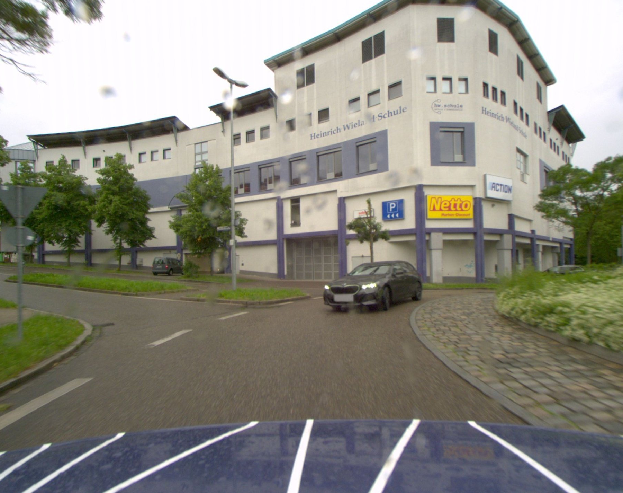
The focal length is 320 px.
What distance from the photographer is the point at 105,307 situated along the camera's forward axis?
12.4 m

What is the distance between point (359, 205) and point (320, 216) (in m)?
4.28

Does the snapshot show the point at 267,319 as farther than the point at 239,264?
No

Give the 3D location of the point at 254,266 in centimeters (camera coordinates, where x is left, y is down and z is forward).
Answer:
(622, 219, 3458)

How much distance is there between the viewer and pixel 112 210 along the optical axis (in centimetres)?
3043

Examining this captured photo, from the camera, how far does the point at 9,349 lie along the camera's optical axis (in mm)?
5386

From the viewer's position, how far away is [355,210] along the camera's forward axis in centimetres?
2848

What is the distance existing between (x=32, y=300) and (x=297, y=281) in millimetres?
18927

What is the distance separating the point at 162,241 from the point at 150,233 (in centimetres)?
505

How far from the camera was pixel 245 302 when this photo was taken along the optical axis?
40.7 feet

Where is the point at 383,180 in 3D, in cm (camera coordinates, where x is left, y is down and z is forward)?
(-607, -552, 2681)

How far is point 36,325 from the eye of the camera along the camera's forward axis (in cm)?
825

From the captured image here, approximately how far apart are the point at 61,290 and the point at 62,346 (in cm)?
1374

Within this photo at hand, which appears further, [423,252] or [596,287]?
[423,252]

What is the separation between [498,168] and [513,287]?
2264cm

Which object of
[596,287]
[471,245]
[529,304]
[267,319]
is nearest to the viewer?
[529,304]

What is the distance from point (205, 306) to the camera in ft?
41.2

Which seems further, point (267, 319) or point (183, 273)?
point (183, 273)

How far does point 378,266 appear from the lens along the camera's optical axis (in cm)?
1106

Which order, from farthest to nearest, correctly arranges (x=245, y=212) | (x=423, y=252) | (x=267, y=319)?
(x=245, y=212)
(x=423, y=252)
(x=267, y=319)

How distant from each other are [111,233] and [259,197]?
53.1 ft

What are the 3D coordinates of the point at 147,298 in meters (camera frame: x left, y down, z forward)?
(7.76, 2.46, 14.84)

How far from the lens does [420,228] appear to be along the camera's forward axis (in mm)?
24929
